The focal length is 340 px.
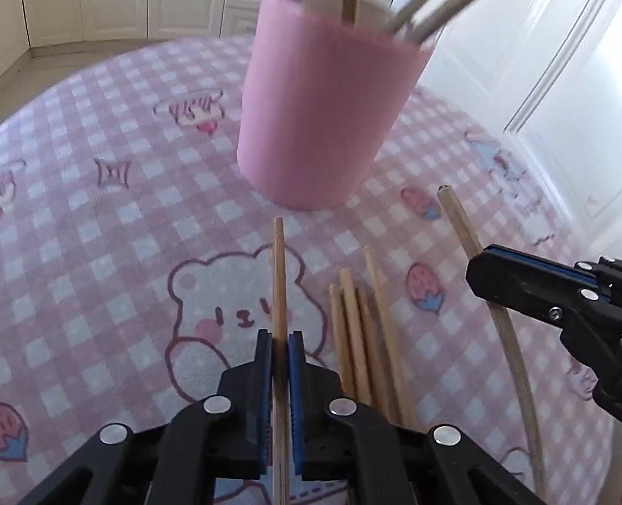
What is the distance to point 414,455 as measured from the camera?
6.7 centimetres

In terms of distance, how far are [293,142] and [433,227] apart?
0.115 metres

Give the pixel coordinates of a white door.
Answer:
(605, 86)

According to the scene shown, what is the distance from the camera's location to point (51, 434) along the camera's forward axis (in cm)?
9.2

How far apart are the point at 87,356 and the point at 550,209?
1.323 ft

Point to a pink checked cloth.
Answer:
[72,260]

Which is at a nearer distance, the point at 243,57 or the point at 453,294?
the point at 453,294

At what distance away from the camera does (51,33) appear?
3.806 feet

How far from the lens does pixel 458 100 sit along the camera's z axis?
0.572 meters

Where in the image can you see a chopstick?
(278,270)

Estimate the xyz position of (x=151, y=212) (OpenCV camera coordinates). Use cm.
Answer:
(-8.3, -2.1, 16.1)

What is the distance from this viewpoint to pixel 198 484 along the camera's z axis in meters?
0.050

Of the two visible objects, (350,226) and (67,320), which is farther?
(350,226)

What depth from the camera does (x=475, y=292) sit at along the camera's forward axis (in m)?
0.116

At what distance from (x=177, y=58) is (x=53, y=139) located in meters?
0.136

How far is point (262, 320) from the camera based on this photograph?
0.490 ft

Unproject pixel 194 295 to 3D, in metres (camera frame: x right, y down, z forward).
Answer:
(-0.053, 0.020, 0.146)

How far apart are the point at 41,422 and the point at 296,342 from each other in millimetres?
116

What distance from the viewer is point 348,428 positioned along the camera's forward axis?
0.071m

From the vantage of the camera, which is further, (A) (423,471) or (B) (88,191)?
(B) (88,191)
